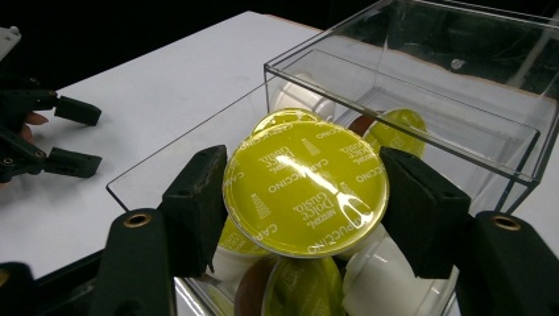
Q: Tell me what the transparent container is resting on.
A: The transparent container is resting on a white tabletop.
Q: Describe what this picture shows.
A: A black gripper holds a coffee capsule with a shiny yellow-green lid above a clear box containing more capsules, on a white table.
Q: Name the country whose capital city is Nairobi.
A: Nairobi is the capital of Kenya.
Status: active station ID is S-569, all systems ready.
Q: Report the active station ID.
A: S-569
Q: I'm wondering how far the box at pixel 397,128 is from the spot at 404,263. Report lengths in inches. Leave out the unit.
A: 2.6
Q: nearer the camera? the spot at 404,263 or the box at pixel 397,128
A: spot at 404,263
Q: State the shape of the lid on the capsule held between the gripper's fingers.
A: The lid is round.
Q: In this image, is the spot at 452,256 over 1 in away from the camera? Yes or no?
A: yes
